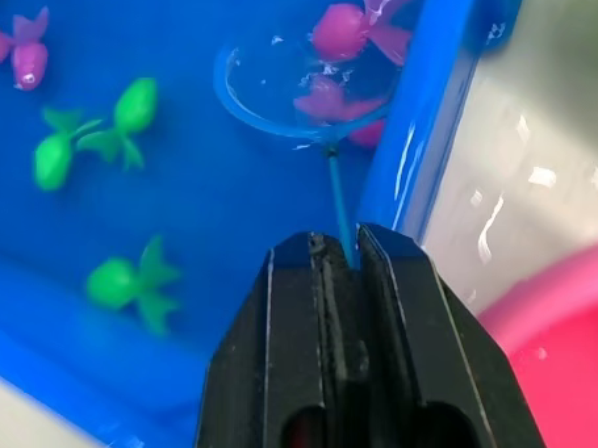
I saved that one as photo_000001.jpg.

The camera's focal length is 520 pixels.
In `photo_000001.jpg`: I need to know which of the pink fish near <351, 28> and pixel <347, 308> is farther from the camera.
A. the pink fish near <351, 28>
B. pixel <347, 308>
A.

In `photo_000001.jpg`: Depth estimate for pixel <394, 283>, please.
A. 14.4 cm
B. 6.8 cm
B.

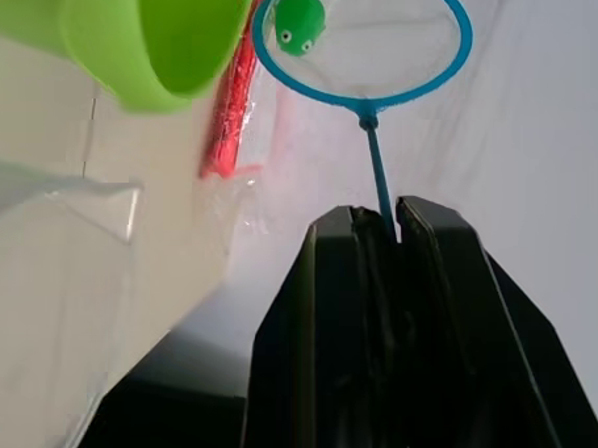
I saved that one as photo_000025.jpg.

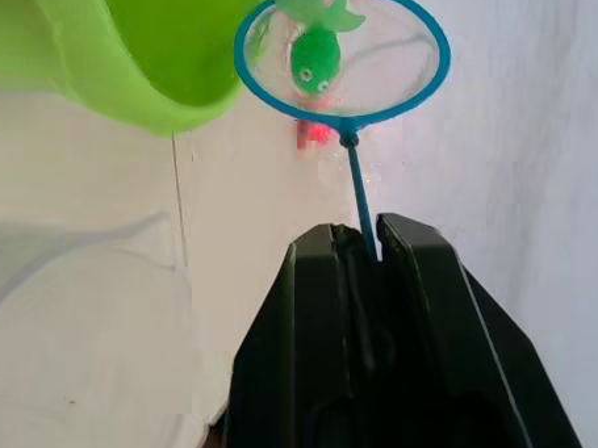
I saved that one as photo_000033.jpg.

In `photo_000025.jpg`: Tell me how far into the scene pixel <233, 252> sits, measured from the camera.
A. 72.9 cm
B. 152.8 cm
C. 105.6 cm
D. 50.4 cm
A.

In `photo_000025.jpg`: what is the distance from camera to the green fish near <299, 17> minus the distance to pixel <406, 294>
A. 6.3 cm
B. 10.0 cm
B.

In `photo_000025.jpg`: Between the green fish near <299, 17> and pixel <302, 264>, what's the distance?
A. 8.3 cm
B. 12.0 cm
B.

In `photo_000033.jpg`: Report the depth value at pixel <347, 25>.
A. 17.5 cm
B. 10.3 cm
A.

